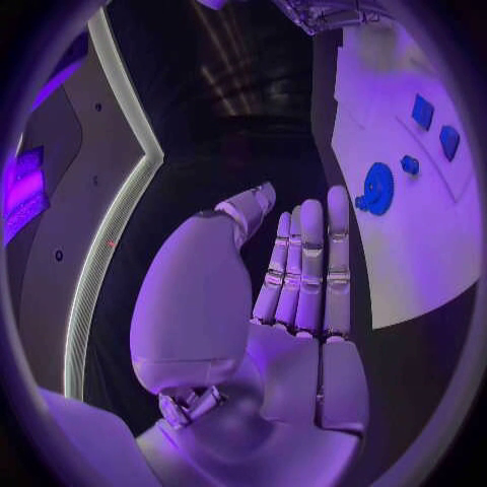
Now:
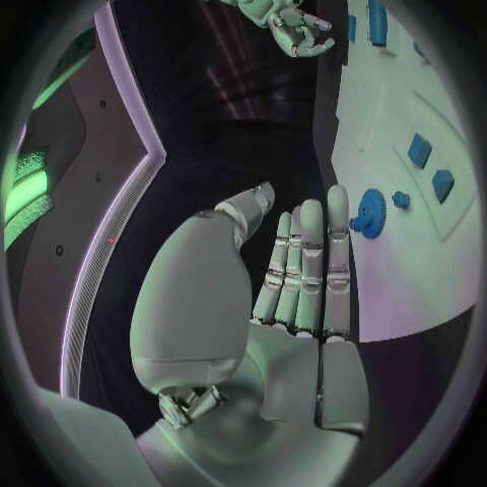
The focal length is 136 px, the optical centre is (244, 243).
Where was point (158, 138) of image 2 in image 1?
[155, 138]
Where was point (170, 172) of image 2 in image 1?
[169, 172]
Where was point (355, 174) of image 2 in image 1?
[357, 152]
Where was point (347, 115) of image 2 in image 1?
[346, 94]
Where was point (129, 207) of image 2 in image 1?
[128, 209]
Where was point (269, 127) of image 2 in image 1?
[266, 121]
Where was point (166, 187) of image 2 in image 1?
[165, 187]
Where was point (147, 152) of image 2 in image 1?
[144, 153]
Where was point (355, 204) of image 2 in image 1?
[360, 182]
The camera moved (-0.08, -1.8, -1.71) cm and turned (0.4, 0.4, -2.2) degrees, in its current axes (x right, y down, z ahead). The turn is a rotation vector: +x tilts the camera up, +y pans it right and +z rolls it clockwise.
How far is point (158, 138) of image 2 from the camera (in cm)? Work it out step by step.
Same point in image 1: (155, 138)
Lens distortion: too large to triangulate
Estimated depth ~ 126.3 cm
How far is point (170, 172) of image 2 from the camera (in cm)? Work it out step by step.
Same point in image 1: (169, 172)
Lens distortion: too large to triangulate
Estimated depth ~ 130.3 cm
